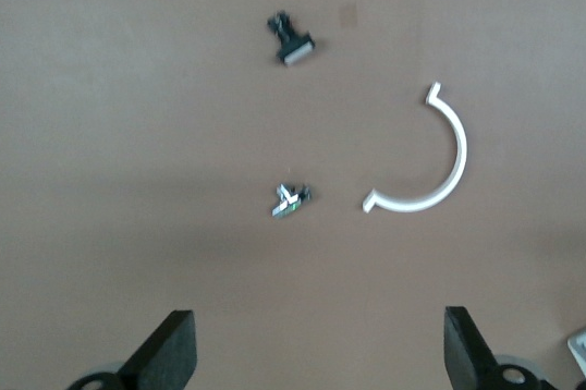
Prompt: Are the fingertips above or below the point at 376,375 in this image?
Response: above

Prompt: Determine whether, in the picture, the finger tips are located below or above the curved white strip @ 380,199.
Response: below

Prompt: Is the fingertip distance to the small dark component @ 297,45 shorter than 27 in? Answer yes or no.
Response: yes

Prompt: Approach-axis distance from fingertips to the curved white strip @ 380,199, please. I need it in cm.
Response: 41.1 cm

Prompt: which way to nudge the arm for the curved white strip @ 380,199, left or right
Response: right

